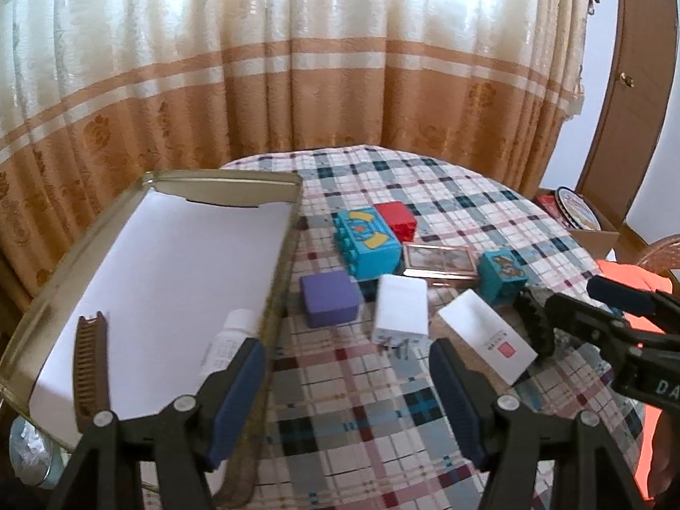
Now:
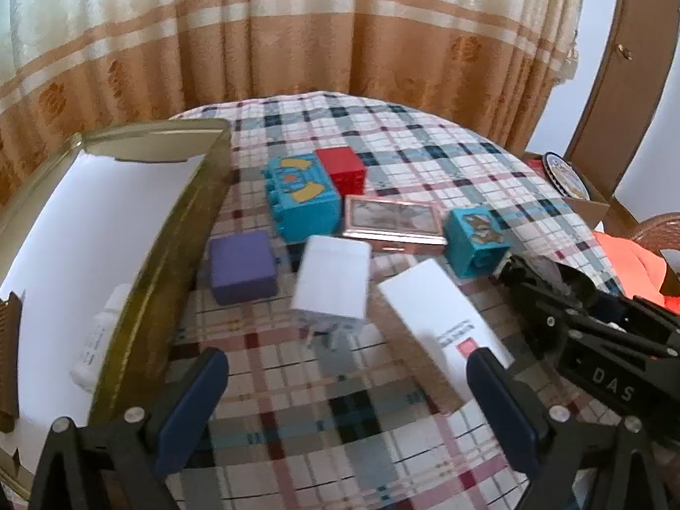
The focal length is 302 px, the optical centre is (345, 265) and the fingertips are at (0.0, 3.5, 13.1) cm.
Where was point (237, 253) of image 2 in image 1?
[325, 287]
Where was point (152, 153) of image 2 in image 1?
[226, 197]
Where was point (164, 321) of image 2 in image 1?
[273, 339]
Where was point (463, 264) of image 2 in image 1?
[492, 294]
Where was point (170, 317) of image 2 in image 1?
[273, 337]
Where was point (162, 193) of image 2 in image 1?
[241, 234]
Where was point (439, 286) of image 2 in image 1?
[482, 309]
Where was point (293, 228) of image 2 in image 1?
[366, 269]
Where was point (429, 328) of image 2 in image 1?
[478, 338]
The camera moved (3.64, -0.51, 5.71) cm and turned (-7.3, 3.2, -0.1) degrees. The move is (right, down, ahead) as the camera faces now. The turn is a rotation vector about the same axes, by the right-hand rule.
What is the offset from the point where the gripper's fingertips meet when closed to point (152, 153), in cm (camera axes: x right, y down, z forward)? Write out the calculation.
Same point in image 1: (226, 197)
Lens distortion: too large to triangulate
Estimated depth ≈ 23.6 cm
Right of the camera ≈ -18.9 cm
Down from the camera ≈ -11.0 cm
Offset = (right, down, depth) - fingertips = (-18.9, -11.0, 23.6) - (0.0, 3.5, 13.1) = (-18.9, -14.5, 10.5) cm
Between the fingers? no
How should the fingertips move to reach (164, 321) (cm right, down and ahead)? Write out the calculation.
Same point in image 1: (273, 339)
Lens distortion: too large to triangulate
Estimated depth ≈ 13.6 cm
Right of the camera ≈ -9.5 cm
Down from the camera ≈ 2.9 cm
Offset = (right, down, depth) - fingertips = (-9.5, 2.9, 13.6) - (0.0, 3.5, 13.1) = (-9.5, -0.6, 0.5) cm
Between the fingers? no
